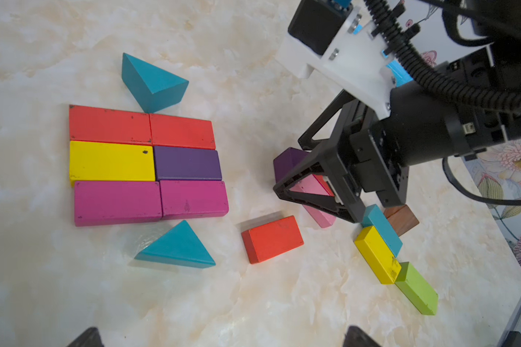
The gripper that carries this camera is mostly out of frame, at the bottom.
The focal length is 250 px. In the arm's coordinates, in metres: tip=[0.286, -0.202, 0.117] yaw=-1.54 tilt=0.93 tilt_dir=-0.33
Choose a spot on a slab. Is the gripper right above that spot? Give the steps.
Slab: pixel (180, 163)
Going straight down, the gripper lands at: (162, 325)
Offset right in the picture ≈ 0.001 m
Offset up in the picture ≈ 0.121 m
Picture right, in the arm's axes = (cos(yaw), sin(yaw)) = (cos(-1.54), sin(-1.54)) = (0.031, -1.000)
Picture up, in the arm's axes = (-sin(yaw), cos(yaw)) = (1.000, 0.031)
Move = offset right × picture right + offset up × picture up = 0.001 × (0.031, -1.000) + 0.121 × (1.000, 0.031) = (0.121, 0.003) m
Target = tip + move = (0.286, -0.202) + (0.121, 0.003) = (0.407, -0.199) m
Length of the move = √(0.121² + 0.003²) = 0.121 m
Lined up (within 0.02 m)? 0.121 ≥ 0.02, so no
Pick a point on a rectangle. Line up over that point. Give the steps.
Rectangle: pixel (106, 202)
Going straight down, the gripper lands at: (162, 325)
Offset right in the picture ≈ -0.051 m
Offset up in the picture ≈ 0.079 m
Picture right, in the arm's axes = (cos(yaw), sin(yaw)) = (cos(-1.54), sin(-1.54)) = (0.031, -1.000)
Picture up, in the arm's axes = (-sin(yaw), cos(yaw)) = (1.000, 0.031)
Move = offset right × picture right + offset up × picture up = -0.051 × (0.031, -1.000) + 0.079 × (1.000, 0.031) = (0.077, 0.053) m
Target = tip + move = (0.286, -0.202) + (0.077, 0.053) = (0.363, -0.149) m
Length of the move = √(0.077² + 0.053²) = 0.093 m
Lined up before the move (within 0.02 m)? 0.093 ≥ 0.02, so no
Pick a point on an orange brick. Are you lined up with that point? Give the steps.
Orange brick: pixel (268, 240)
Going straight down, the gripper lands at: (162, 325)
Offset right in the picture ≈ 0.090 m
Offset up in the picture ≈ 0.066 m
Picture right, in the arm's axes = (cos(yaw), sin(yaw)) = (cos(-1.54), sin(-1.54)) = (0.031, -1.000)
Picture up, in the arm's axes = (-sin(yaw), cos(yaw)) = (1.000, 0.031)
Move = offset right × picture right + offset up × picture up = 0.090 × (0.031, -1.000) + 0.066 × (1.000, 0.031) = (0.069, -0.088) m
Target = tip + move = (0.286, -0.202) + (0.069, -0.088) = (0.355, -0.290) m
Length of the move = √(0.069² + (-0.088)²) = 0.112 m
Lined up (within 0.02 m)? 0.112 ≥ 0.02, so no
